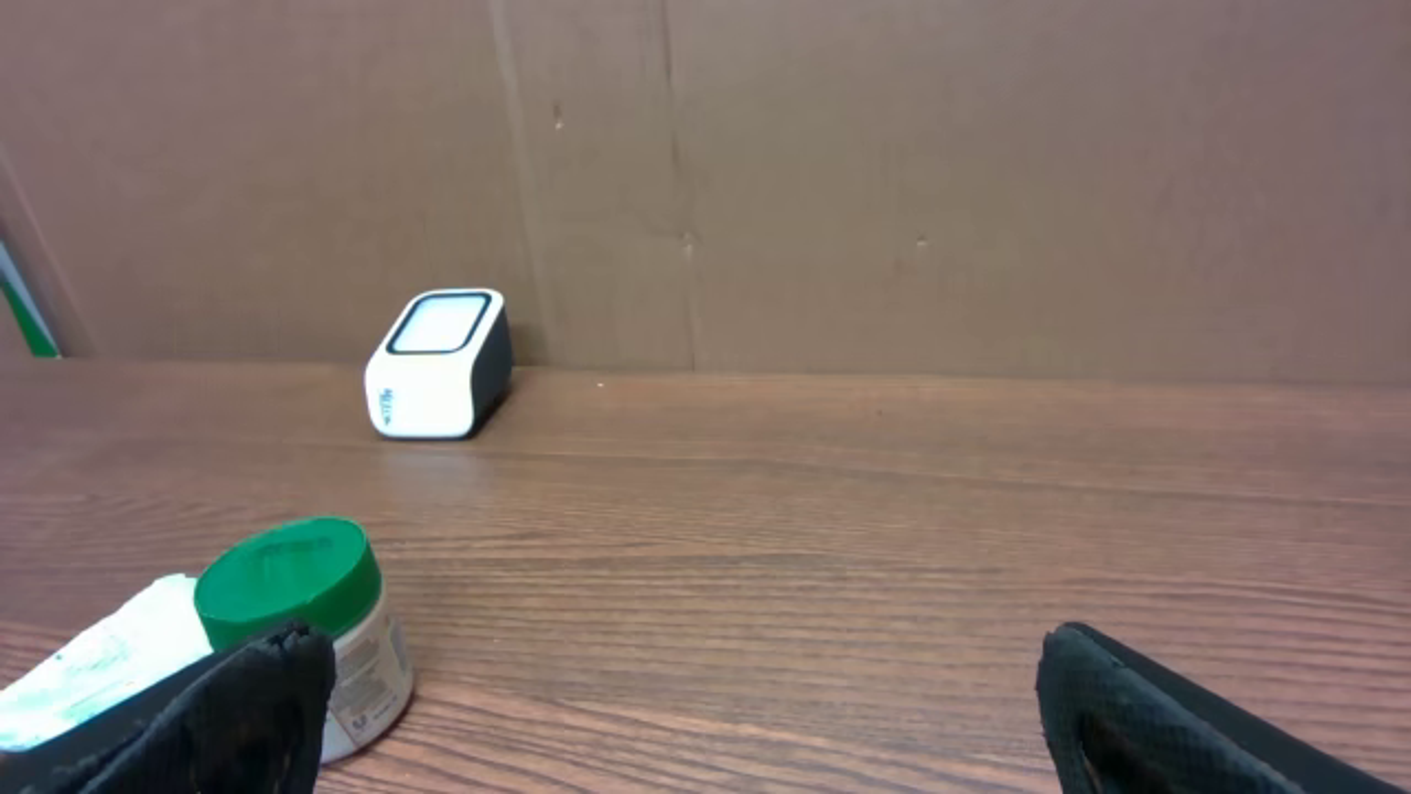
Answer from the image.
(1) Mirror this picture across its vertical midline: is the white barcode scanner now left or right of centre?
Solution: right
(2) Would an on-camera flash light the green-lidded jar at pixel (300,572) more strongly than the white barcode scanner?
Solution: yes
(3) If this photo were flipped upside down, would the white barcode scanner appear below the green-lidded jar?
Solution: yes
